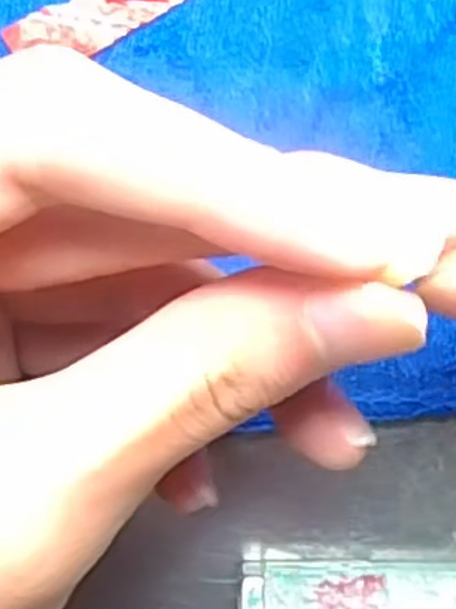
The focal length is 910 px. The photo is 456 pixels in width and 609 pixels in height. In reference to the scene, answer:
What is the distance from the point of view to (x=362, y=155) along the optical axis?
0.188 metres

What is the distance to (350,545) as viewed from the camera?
0.185 meters

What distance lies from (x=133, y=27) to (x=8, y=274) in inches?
3.17

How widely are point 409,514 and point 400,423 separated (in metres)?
0.019

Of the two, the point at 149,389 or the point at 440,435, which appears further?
the point at 440,435

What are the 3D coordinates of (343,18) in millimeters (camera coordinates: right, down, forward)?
(24, -60, 189)

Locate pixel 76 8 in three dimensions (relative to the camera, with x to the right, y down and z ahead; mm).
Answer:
(-31, -62, 189)

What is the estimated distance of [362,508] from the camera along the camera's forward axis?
18.6 centimetres

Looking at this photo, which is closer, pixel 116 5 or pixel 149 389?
pixel 149 389

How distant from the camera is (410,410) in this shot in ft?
0.603

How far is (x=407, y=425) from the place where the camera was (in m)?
0.186

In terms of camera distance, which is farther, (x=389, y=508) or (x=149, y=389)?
(x=389, y=508)

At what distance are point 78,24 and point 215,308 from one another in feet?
0.303

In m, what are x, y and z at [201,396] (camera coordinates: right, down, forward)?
(-0.003, 0.012, 0.122)

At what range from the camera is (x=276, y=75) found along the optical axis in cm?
18.9

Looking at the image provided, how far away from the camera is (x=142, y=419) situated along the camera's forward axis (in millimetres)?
122

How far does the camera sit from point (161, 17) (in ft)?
0.621

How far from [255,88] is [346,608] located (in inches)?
4.14

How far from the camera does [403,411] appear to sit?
0.602 feet

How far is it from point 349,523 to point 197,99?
3.64 inches

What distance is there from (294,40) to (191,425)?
0.324 ft
